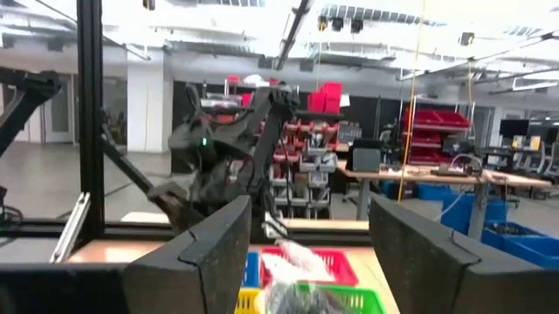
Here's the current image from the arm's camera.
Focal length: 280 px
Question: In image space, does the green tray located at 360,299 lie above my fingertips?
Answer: No.

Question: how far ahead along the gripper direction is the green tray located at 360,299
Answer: I'd say 21.1 cm.

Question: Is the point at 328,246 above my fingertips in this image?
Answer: No.

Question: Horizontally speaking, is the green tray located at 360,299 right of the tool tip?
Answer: Yes.

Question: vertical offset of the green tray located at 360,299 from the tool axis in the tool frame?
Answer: I'd say 27.7 cm down.

